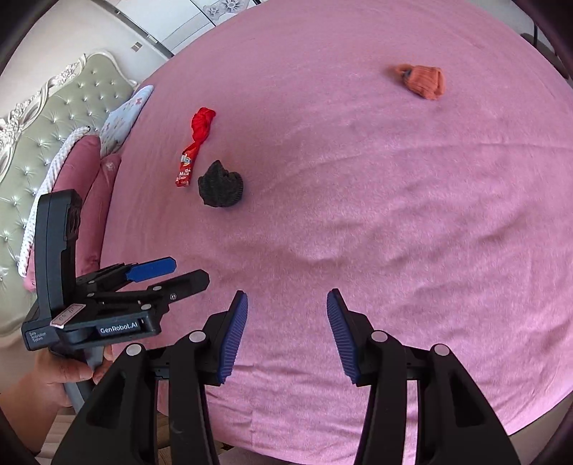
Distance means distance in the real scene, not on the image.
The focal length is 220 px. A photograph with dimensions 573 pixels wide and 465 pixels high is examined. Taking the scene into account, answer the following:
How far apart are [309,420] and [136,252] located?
0.490 meters

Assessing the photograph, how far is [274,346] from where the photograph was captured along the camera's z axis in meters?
0.230

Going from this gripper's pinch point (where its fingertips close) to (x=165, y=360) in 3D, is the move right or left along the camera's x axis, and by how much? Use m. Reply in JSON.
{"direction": "left", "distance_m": 0.048}

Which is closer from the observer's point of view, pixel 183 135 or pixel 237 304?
pixel 237 304

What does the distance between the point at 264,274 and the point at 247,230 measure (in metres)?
0.068

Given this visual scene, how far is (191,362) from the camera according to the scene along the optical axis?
2.50 inches

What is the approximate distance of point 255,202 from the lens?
298mm

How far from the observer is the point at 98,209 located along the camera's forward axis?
0.577m

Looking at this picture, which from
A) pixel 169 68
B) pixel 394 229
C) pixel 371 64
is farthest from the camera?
pixel 169 68

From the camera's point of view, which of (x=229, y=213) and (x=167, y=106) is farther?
(x=167, y=106)

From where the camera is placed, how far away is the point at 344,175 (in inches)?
9.72

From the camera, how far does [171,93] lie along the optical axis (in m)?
0.665

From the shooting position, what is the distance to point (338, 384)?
18.4 centimetres

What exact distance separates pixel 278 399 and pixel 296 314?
10.8cm

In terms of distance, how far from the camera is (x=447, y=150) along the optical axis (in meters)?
0.192

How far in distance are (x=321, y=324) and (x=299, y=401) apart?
0.313ft

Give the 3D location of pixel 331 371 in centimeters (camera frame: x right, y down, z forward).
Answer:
(4.7, 13.5, 19.3)

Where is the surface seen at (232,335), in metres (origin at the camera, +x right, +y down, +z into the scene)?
(-0.023, 0.042, 0.088)

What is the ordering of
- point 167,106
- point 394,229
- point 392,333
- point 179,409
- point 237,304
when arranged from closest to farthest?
1. point 179,409
2. point 237,304
3. point 392,333
4. point 394,229
5. point 167,106

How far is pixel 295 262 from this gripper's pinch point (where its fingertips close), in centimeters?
12.0

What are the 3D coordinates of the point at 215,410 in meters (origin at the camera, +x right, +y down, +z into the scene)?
(-0.100, 0.243, 0.231)

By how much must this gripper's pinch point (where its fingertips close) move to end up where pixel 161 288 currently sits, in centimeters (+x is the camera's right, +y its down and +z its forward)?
(-9.1, -0.2, 1.0)

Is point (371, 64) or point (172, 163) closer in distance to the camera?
point (371, 64)

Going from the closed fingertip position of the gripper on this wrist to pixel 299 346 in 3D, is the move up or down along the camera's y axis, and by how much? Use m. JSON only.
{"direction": "down", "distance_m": 0.078}

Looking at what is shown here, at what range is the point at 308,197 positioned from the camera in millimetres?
262

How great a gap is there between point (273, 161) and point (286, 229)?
0.359ft

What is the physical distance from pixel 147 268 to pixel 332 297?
19.6 cm
